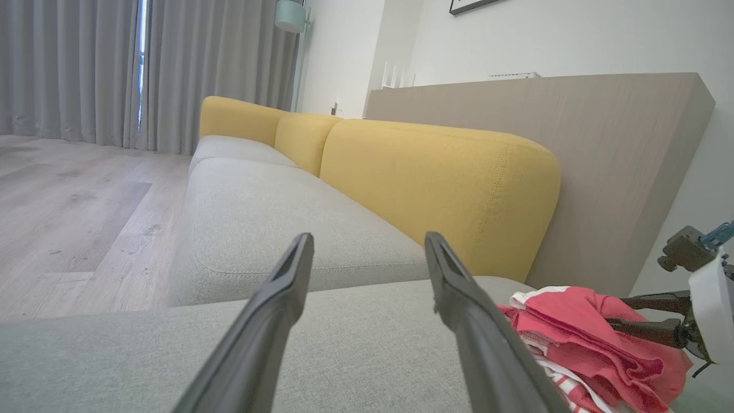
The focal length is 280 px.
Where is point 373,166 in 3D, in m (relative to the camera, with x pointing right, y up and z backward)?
(0.027, 0.207, -1.094)

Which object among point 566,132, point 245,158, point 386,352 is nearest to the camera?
point 386,352

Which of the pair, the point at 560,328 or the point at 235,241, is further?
the point at 235,241

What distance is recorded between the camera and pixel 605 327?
278mm

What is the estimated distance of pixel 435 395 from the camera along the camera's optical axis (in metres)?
0.23

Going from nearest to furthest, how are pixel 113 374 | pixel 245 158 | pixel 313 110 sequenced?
pixel 113 374 → pixel 245 158 → pixel 313 110

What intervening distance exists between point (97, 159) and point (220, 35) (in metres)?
1.71

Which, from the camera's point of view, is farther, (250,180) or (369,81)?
(369,81)

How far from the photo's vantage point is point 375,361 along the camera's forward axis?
0.26 metres

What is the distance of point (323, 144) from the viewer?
1.60 m

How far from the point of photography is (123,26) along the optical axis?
2.43 m

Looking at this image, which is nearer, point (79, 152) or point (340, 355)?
point (340, 355)

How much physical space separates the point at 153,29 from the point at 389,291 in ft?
11.57

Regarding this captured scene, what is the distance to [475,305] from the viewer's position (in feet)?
0.23

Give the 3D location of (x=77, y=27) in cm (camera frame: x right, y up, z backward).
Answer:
(-257.1, 170.2, -229.7)

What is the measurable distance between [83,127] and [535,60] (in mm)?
3660

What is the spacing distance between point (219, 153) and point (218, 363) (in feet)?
5.31

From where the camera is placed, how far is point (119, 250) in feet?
3.29

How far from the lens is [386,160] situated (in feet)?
3.34

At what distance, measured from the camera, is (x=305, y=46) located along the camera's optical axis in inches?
116.97

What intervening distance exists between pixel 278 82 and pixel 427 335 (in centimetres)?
355.1

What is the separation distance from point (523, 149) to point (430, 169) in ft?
0.79

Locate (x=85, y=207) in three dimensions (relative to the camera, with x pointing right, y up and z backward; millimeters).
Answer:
(-1339, 56, -1281)
